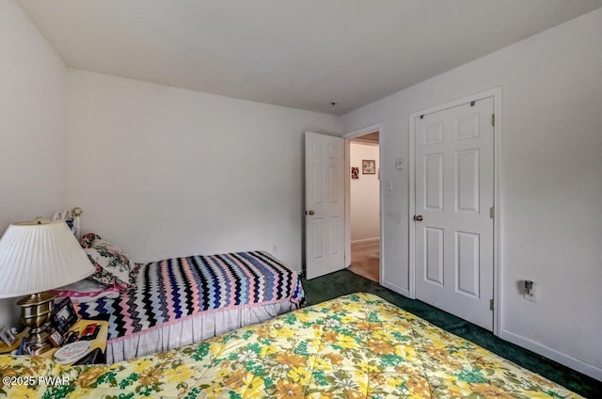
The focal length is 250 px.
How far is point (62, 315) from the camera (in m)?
1.398
